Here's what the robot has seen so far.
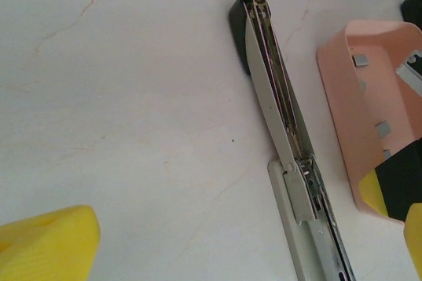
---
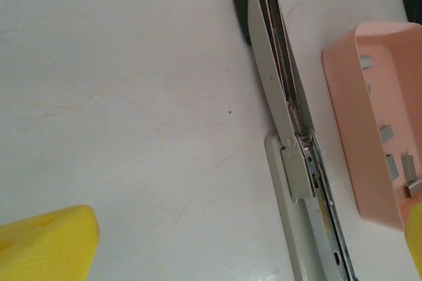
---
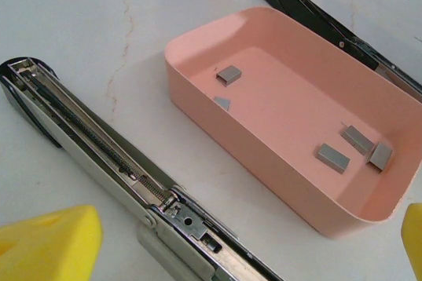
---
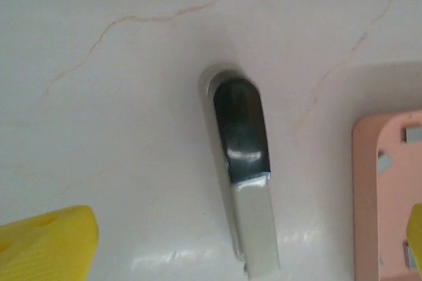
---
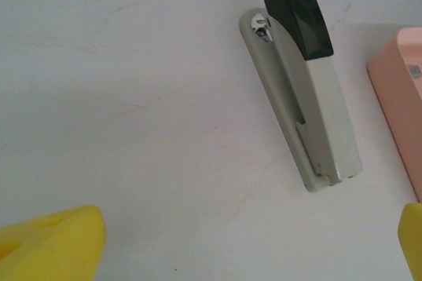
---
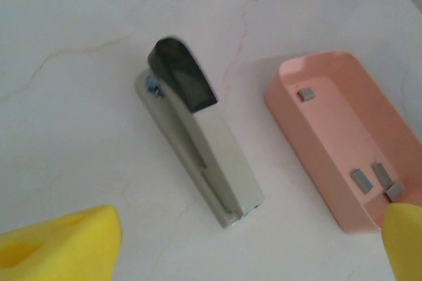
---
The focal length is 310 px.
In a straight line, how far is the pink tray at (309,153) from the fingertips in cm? 20.1
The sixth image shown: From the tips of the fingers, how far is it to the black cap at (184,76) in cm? 15.2
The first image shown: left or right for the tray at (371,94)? right
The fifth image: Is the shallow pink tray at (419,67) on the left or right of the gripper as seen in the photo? right
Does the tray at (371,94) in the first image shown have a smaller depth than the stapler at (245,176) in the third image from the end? No
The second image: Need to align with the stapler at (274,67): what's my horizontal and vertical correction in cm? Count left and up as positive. -1.7, 0.2
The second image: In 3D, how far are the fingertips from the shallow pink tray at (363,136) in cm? 18.4
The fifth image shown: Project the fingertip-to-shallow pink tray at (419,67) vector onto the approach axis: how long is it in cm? 24.0
